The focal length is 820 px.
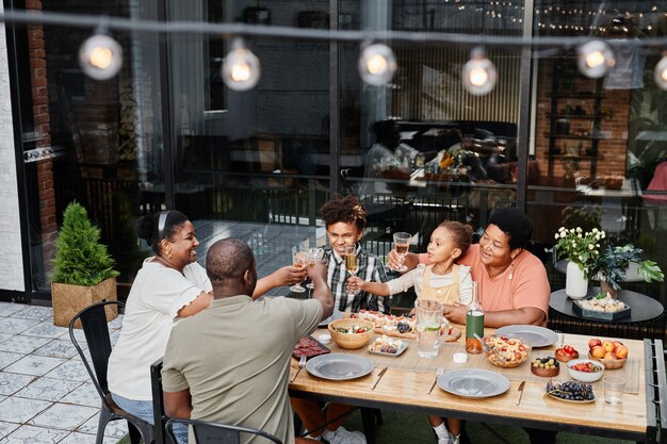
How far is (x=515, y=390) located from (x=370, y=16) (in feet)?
13.1

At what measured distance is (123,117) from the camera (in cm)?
620

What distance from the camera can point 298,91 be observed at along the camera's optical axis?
20.2 ft

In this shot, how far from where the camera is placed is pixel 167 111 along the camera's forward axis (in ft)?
19.7

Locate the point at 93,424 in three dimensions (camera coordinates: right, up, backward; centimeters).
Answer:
(-125, -105, -427)

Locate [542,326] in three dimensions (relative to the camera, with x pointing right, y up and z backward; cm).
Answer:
(95, -48, -373)

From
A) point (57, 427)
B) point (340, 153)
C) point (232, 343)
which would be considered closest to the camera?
point (232, 343)

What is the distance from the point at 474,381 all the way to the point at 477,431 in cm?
125

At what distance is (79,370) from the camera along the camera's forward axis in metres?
5.00

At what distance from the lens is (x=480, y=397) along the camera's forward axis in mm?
2889

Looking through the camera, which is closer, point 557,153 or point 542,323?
point 542,323

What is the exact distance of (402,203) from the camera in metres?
5.80

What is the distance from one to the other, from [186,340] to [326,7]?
3.61 m

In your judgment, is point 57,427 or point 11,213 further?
point 11,213

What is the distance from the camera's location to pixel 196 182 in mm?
6160

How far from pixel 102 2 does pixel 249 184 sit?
173 cm

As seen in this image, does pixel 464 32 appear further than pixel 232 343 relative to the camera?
Yes

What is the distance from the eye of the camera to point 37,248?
6426mm

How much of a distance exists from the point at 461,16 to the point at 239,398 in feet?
15.2

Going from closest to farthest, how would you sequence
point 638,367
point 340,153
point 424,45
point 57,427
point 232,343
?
point 232,343, point 638,367, point 57,427, point 340,153, point 424,45

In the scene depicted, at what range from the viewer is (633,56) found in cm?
736

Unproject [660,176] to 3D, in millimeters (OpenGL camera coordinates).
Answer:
(2596, 364, -6520)

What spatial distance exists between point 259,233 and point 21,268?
193 centimetres
